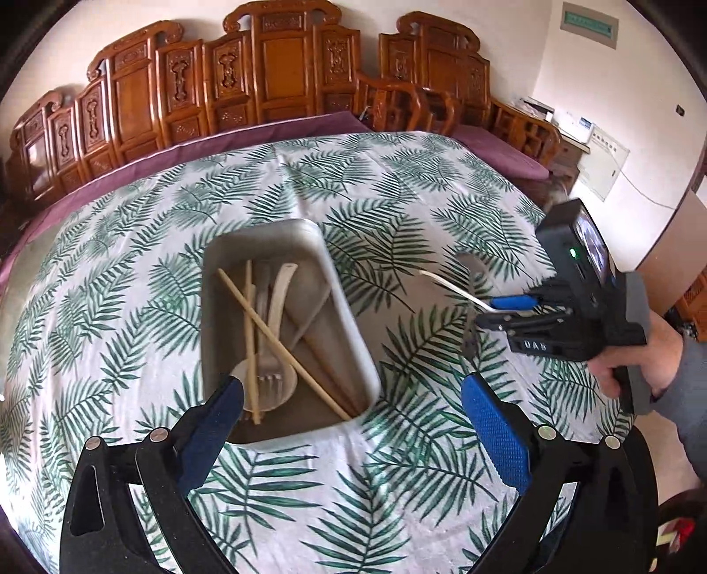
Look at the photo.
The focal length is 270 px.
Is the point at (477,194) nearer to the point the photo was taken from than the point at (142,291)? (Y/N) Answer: N.
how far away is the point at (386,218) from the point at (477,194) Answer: Looks like 8.7 inches.
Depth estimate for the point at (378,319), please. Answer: Looks like 10.6 inches.
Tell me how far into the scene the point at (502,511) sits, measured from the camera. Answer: The point at (502,511) sits about 6.1 inches away.
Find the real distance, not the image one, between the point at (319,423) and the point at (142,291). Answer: It's about 10.6 inches.
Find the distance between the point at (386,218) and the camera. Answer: The point at (386,218) sits about 14.6 inches away.
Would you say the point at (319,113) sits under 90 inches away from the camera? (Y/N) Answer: Y.
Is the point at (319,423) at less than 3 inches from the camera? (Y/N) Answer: N.
